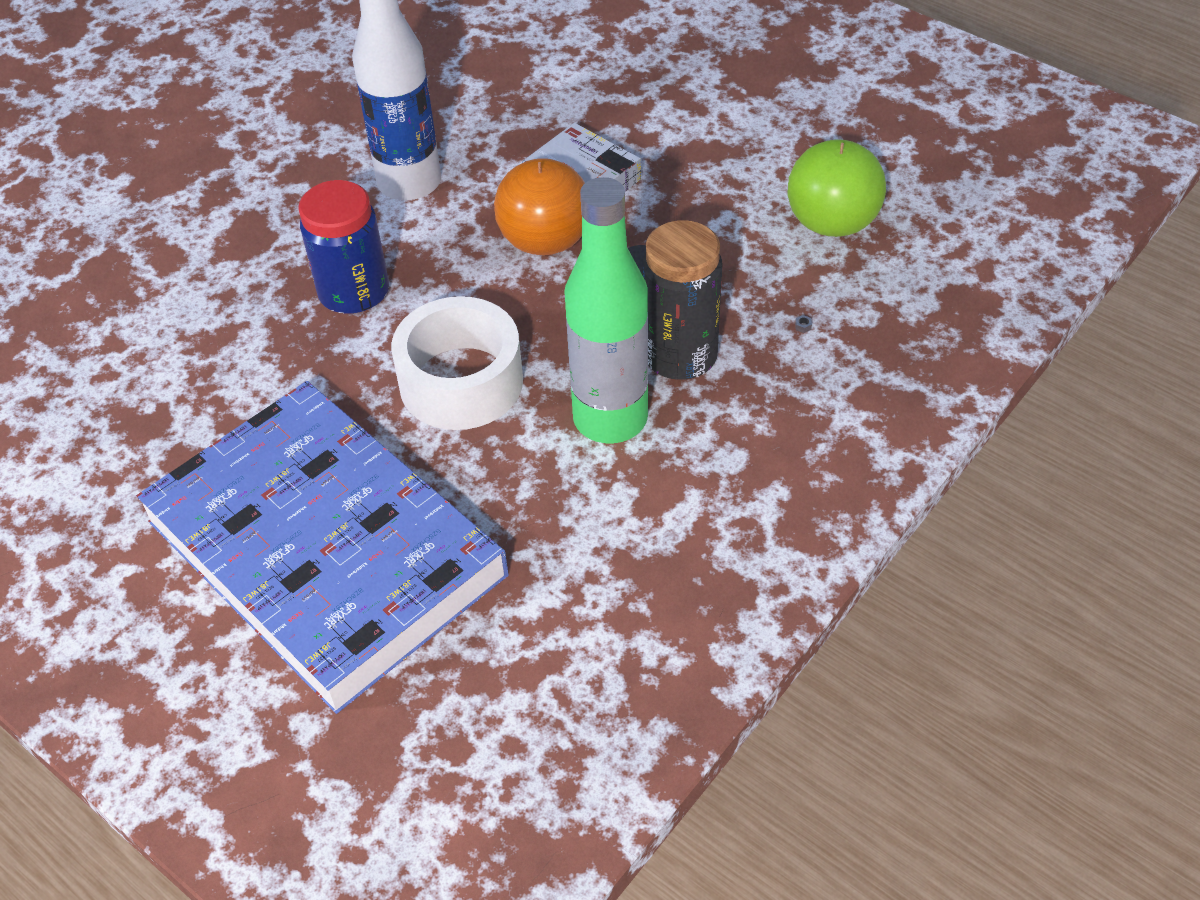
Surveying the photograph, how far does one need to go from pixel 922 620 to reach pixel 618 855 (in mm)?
1216

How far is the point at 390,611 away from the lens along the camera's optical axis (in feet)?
3.25

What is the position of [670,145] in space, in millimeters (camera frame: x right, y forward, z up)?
(66, 1344, 286)

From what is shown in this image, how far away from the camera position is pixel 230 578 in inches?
39.81

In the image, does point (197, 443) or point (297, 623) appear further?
point (197, 443)

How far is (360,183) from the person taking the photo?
4.340 feet

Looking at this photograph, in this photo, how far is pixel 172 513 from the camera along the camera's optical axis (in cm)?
104.8

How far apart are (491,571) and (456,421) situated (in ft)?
0.50

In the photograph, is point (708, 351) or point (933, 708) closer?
point (708, 351)

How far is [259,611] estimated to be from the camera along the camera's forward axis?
3.258 ft

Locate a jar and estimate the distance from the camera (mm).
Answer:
[343,246], 1151 mm

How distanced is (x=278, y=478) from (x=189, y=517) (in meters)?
0.07

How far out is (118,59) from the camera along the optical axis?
1453 mm

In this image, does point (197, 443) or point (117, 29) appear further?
point (117, 29)

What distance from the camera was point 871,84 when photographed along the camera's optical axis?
4.570 feet

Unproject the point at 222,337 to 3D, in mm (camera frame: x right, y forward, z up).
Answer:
(-318, 1204, 95)

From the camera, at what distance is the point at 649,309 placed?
110.9 cm

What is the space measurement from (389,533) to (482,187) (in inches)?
16.36
